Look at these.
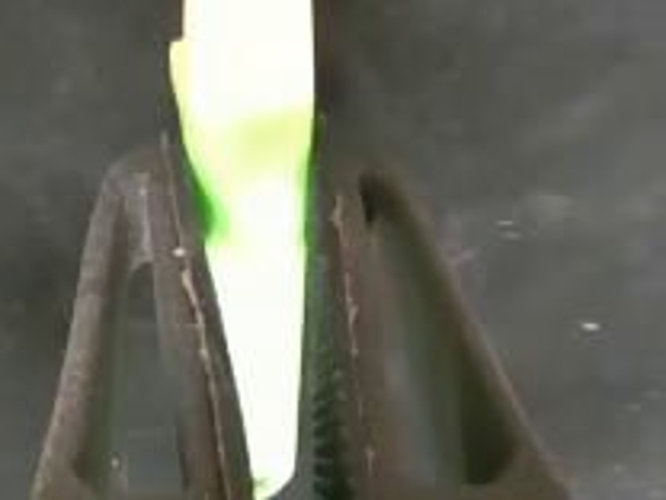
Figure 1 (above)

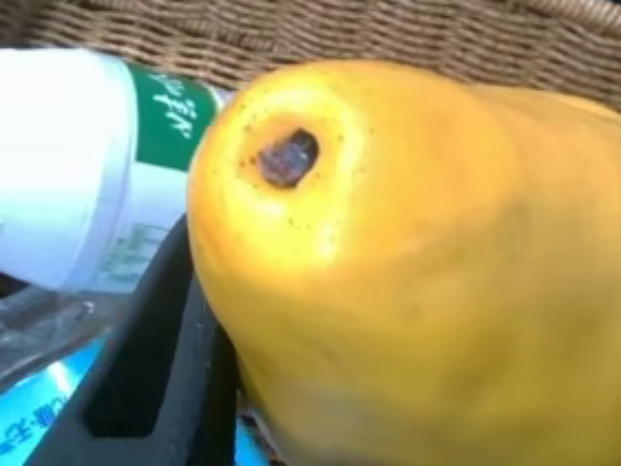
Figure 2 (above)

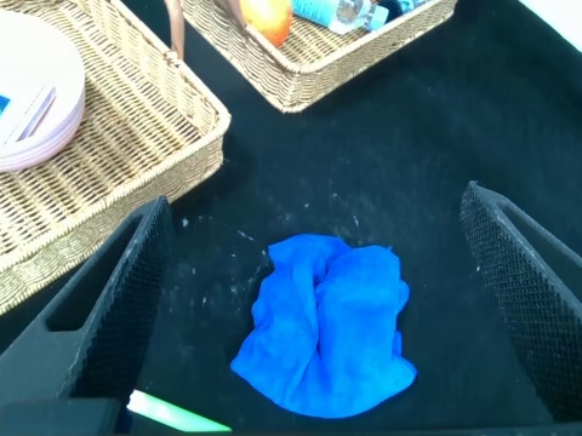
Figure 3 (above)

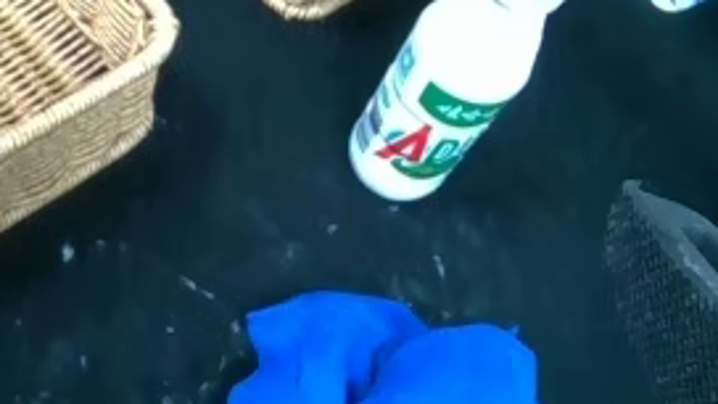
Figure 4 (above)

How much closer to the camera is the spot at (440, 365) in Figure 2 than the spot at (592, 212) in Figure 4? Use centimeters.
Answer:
39.9 centimeters.
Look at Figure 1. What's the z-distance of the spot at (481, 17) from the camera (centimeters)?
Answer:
16.8 centimeters.
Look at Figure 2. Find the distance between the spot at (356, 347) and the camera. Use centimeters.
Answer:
7.4 centimeters.
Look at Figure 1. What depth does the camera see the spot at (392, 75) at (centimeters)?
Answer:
17.0 centimeters.
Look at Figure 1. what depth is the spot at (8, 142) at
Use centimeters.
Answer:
15.9 centimeters.
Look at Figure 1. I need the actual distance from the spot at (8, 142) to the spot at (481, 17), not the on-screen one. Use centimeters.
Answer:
7.8 centimeters.
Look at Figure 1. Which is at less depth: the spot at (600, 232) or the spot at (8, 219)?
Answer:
The spot at (8, 219).
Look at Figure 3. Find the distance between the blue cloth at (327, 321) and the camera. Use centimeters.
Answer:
31.9 centimeters.
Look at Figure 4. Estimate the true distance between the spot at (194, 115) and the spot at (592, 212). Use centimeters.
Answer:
21.5 centimeters.
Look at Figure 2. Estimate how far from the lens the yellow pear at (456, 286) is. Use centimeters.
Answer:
7.1 centimeters.
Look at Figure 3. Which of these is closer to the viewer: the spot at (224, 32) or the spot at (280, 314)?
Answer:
The spot at (280, 314).
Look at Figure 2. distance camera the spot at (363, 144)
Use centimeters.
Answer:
7.1 centimeters.
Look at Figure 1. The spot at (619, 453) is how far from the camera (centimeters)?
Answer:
25.0 centimeters.
